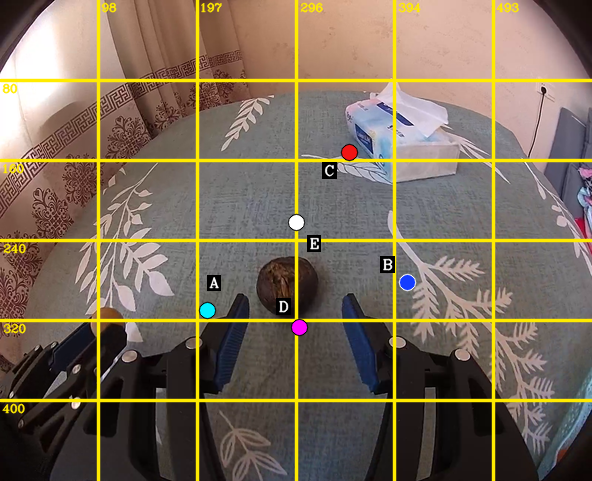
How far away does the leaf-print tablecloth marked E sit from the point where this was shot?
191 millimeters
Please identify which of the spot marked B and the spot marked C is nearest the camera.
the spot marked B
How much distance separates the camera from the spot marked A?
153 millimeters
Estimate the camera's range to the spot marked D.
136 millimeters
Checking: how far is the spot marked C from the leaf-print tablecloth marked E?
123 millimeters
